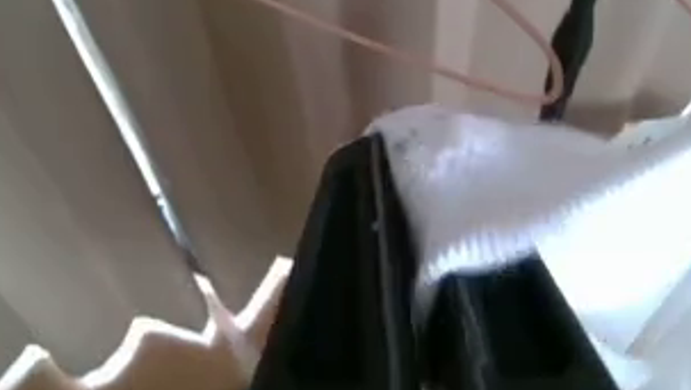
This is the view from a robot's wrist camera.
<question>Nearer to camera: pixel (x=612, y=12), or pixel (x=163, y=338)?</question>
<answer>Pixel (x=612, y=12)</answer>
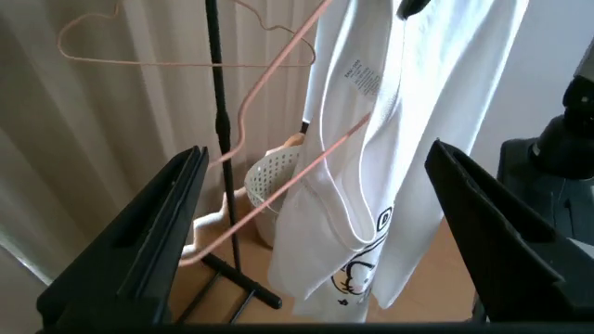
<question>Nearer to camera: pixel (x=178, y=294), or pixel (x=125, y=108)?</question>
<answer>Pixel (x=125, y=108)</answer>
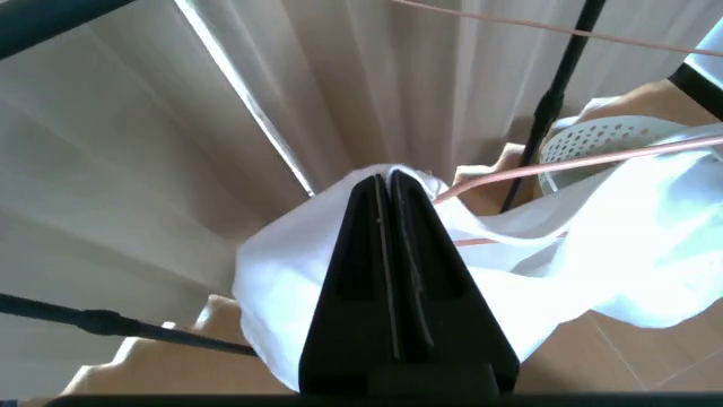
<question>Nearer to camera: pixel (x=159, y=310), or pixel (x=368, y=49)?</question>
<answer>Pixel (x=368, y=49)</answer>
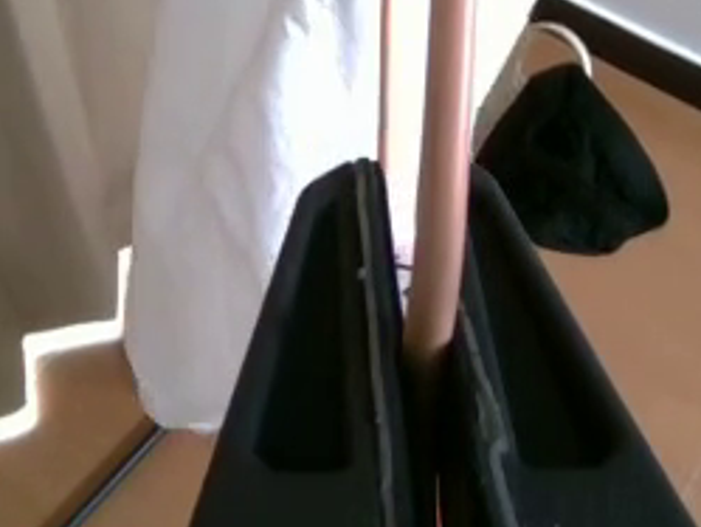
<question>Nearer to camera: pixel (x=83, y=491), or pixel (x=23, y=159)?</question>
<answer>Pixel (x=23, y=159)</answer>
